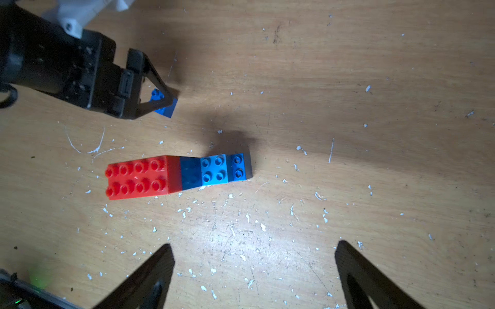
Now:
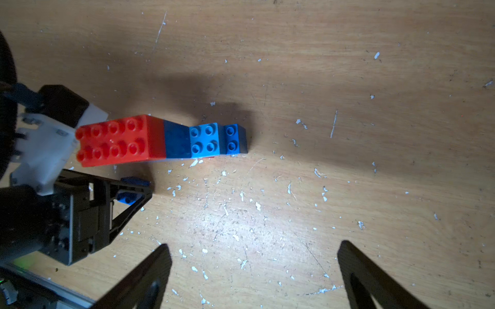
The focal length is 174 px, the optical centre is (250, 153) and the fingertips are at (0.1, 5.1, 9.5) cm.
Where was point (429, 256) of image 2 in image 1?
[426, 275]
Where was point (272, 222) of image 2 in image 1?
[277, 243]
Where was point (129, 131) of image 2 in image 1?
[152, 170]
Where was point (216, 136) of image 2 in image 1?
[224, 166]
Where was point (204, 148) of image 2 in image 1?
[214, 177]
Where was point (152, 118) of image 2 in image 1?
[171, 157]
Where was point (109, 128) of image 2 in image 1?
[135, 167]
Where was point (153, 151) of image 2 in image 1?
[171, 186]
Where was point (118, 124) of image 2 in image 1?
[143, 164]
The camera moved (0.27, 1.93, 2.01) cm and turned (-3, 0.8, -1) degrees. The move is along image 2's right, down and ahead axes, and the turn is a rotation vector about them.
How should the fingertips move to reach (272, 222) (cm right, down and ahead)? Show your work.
In image 1: (277, 243)
Lens distortion: small, but non-square pixels can throw off triangulation
Depth by eye ≈ 22.1 cm
Right of the camera ≈ 2.9 cm
Down from the camera ≈ 8.2 cm
Offset = (right, down, depth) - fingertips = (2.9, 8.2, 22.1) - (0.1, 5.1, 9.5) = (2.8, 3.1, 12.6) cm
Would the fingertips close on that exact spot? no
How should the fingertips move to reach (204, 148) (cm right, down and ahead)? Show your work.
In image 1: (214, 177)
Lens distortion: small, but non-square pixels can throw off triangulation
Depth by eye ≈ 18.0 cm
Right of the camera = (x - centre x) · depth / focal length = (204 - 250) · 18.0 / 174 = -4.8 cm
Down from the camera = (y - centre y) · depth / focal length = (148 - 153) · 18.0 / 174 = -0.5 cm
Offset = (right, down, depth) - fingertips = (-4.8, -0.5, 18.0) - (0.1, 5.1, 9.5) = (-4.9, -5.6, 8.5) cm
Would the fingertips close on that exact spot? no
